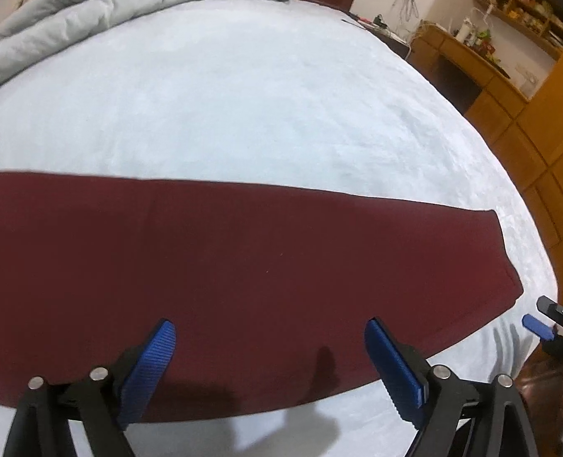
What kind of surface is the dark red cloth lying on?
A pale, sheet-covered bed
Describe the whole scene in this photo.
A dark red piece of fabric lies flat across a pale, wrinkled sheet, with black gripper parts with blue pads reaching in from the bottom and right edges. A bunched pale grey fabric lies at the upper left. Wooden furniture with drawers and shelves holding small items stands in the upper right.
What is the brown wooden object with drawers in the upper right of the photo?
It is a piece of wooden furniture, like a desk or cabinet.
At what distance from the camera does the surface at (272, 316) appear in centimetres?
15.0 cm
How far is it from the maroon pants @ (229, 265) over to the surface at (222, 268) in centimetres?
0.5 cm
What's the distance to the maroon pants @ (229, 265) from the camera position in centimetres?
16.0 cm
